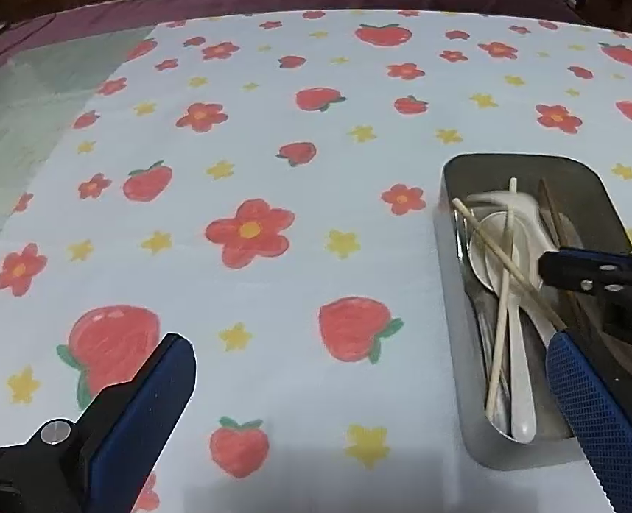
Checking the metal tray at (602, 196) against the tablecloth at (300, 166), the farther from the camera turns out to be the tablecloth.
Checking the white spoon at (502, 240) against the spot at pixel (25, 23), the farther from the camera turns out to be the spot at pixel (25, 23).
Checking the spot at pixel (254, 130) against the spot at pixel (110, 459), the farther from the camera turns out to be the spot at pixel (254, 130).
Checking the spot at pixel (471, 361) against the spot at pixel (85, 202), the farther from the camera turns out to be the spot at pixel (85, 202).
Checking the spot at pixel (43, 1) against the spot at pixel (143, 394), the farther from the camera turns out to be the spot at pixel (43, 1).
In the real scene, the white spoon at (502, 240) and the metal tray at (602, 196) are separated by 87 mm, point to point.
